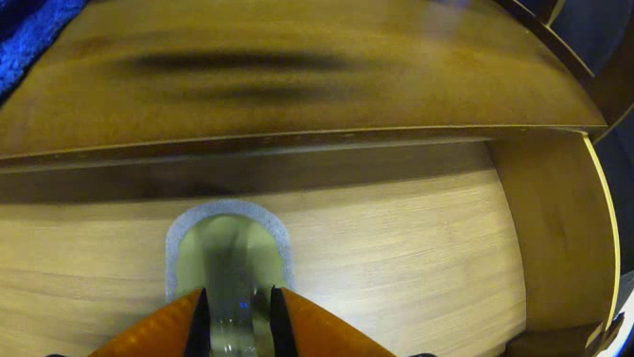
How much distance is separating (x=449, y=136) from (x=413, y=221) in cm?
11.3

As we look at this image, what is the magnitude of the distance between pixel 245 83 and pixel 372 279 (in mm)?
151

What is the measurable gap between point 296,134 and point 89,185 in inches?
6.57

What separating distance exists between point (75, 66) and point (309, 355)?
5.97 inches

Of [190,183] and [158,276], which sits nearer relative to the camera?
[158,276]

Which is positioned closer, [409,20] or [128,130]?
[128,130]

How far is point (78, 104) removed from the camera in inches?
3.21

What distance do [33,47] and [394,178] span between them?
0.23 meters

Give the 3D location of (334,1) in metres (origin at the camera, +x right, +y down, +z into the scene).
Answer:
(0.015, -0.104, 0.137)

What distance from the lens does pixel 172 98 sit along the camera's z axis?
9.0 cm

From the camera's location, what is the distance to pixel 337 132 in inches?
3.68

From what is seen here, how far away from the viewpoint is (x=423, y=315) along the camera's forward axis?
179mm

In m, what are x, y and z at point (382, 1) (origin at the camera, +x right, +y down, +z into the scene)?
(0.044, -0.113, 0.148)

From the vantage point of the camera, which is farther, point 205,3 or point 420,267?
point 420,267

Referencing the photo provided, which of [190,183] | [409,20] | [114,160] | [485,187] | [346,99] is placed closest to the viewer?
[114,160]

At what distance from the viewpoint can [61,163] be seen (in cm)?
7.3

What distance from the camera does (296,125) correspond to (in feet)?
0.30

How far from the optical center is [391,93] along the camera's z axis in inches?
4.25

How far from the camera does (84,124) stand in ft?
0.26

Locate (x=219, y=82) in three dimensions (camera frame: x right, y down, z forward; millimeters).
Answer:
(-32, -37, 96)

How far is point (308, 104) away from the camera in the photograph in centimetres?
9.8

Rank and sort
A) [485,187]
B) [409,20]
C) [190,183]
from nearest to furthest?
[409,20] < [190,183] < [485,187]

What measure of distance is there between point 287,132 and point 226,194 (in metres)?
0.11
